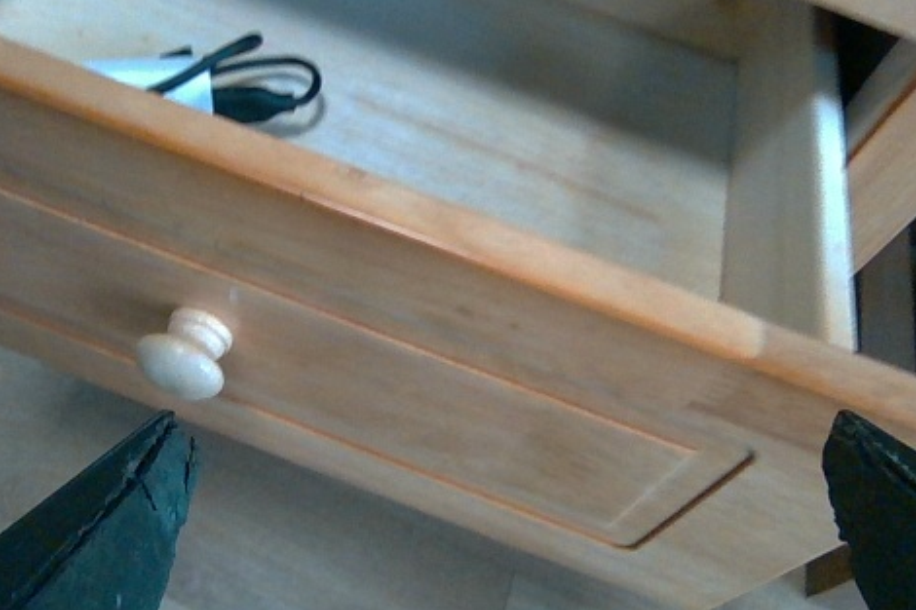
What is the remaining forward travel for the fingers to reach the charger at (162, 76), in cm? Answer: Around 21.7 cm forward.
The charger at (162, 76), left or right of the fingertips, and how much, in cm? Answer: Roughly 11.1 cm left.
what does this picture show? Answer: An open wooden drawer with a black cable and a white object inside, seen between two dark gripper fingers.
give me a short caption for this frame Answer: Gripper over an open wooden drawer
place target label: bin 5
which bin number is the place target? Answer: bin 5
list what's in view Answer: open wooden drawer, round knob, black cable, white object, dark gripper fingers, floor
